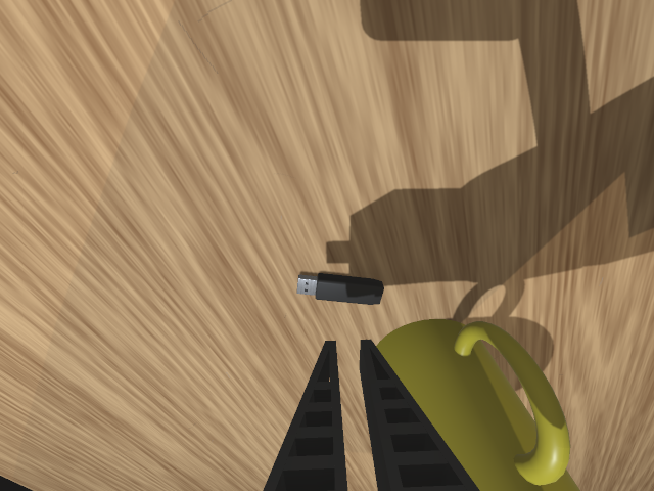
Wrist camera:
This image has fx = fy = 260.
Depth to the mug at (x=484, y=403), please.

Approx. 133 mm.

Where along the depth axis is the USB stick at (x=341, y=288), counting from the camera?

Approx. 160 mm.

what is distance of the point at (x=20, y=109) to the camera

Approx. 121 mm.

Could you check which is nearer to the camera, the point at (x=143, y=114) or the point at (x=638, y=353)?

The point at (x=143, y=114).

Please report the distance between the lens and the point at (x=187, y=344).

Approx. 197 mm.

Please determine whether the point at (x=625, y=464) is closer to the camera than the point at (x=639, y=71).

No.

